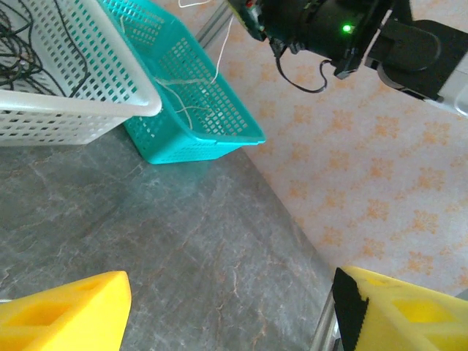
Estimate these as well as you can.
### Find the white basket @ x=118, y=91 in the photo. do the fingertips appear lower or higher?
Lower.

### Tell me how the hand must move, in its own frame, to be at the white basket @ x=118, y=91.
Left 14.4 cm; up 1.2 cm; forward 29.2 cm.

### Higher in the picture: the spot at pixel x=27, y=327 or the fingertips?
The fingertips.

